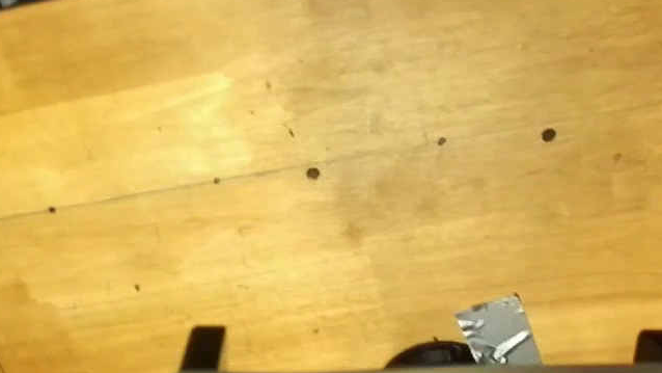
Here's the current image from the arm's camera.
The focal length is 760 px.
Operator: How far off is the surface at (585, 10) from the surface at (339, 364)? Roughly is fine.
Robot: 32 centimetres
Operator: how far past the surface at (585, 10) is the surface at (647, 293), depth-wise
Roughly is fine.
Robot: 9 centimetres
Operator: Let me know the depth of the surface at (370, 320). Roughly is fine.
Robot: 60 centimetres
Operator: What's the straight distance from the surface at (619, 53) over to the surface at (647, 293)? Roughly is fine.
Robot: 19 centimetres
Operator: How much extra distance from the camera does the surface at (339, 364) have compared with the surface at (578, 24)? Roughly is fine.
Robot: 13 centimetres
